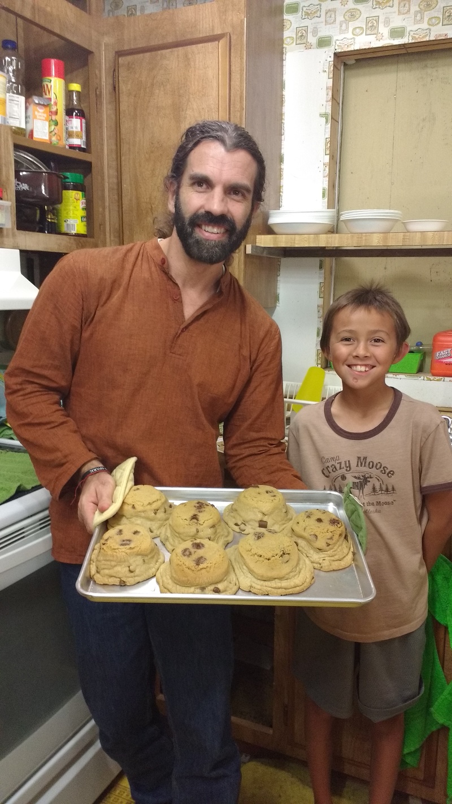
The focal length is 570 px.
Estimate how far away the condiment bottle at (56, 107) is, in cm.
174.7
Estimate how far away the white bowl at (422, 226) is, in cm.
173.2
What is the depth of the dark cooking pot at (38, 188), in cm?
165.4
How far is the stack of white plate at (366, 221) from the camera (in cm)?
177.1
